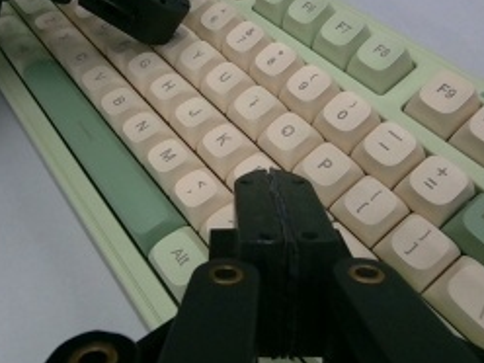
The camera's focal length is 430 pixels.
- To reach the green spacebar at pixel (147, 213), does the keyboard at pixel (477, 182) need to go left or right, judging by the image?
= left
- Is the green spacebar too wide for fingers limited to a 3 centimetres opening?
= No
